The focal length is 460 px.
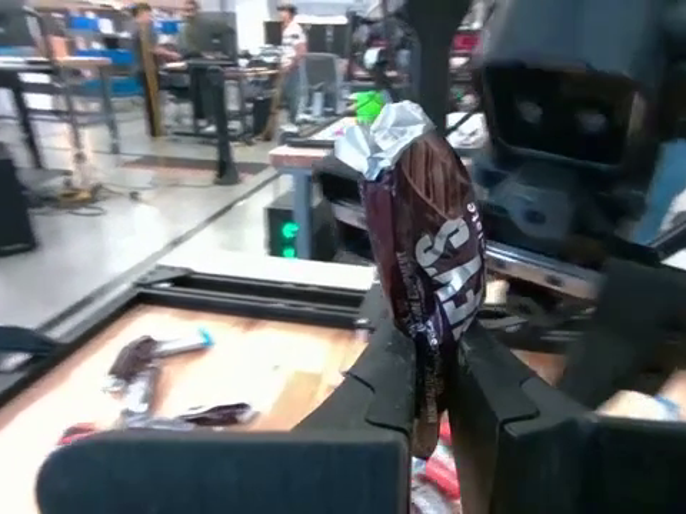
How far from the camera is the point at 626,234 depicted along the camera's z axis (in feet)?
0.477

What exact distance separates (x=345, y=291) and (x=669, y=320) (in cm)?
52.8

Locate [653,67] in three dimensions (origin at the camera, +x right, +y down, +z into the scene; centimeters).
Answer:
(8.1, -5.0, 11.4)

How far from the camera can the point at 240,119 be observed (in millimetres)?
5262

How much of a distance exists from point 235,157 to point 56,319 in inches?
123.85

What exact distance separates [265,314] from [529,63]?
1.726 ft

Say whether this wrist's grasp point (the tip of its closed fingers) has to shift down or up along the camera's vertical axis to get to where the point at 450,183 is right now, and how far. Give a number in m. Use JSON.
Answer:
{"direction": "up", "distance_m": 0.034}

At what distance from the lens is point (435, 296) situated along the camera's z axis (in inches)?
3.51

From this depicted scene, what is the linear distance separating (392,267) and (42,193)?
449.6 centimetres

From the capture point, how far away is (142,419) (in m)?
0.437

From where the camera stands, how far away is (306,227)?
1798mm

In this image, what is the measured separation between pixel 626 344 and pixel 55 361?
0.561m

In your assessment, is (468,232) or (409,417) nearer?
(409,417)

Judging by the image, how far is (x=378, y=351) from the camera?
0.083 metres

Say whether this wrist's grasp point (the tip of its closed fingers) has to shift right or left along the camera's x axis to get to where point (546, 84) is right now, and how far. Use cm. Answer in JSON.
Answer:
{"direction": "right", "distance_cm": 3.7}

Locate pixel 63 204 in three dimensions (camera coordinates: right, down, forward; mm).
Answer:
(-2229, -418, 3897)

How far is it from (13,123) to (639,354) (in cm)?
483.9

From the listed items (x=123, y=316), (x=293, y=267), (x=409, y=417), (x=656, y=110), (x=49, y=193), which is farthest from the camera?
(x=49, y=193)

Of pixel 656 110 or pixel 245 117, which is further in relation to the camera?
pixel 245 117

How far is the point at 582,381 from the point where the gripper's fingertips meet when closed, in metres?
0.060

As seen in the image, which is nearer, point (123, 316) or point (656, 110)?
point (656, 110)

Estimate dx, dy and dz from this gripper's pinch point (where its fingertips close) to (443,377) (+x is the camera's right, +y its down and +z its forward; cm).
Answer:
(-0.2, 0.2, -2.6)

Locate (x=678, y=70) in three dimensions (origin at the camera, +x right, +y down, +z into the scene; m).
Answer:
(0.092, -0.051, 0.118)

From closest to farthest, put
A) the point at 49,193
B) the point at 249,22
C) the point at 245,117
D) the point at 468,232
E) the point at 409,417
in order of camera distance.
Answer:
the point at 409,417
the point at 468,232
the point at 49,193
the point at 249,22
the point at 245,117

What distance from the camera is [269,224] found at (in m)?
2.217

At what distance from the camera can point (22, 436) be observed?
0.432 meters

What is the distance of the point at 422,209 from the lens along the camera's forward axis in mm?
85
